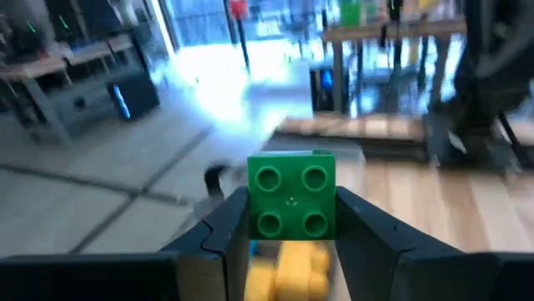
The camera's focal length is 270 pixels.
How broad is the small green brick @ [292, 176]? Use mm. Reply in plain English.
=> The width of the small green brick @ [292, 176] is 31 mm.
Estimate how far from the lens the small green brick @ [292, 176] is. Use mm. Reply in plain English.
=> The distance from the camera to the small green brick @ [292, 176] is 98 mm.
